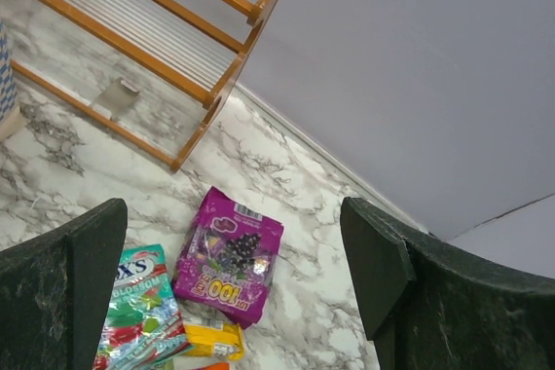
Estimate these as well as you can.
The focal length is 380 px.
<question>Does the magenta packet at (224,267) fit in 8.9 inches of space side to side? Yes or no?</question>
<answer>Yes.</answer>
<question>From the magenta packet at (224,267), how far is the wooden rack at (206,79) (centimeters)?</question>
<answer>27.7 centimeters.</answer>
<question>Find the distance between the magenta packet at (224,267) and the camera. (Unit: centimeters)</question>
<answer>53.7 centimeters.</answer>
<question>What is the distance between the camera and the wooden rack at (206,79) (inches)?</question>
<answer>22.9 inches.</answer>
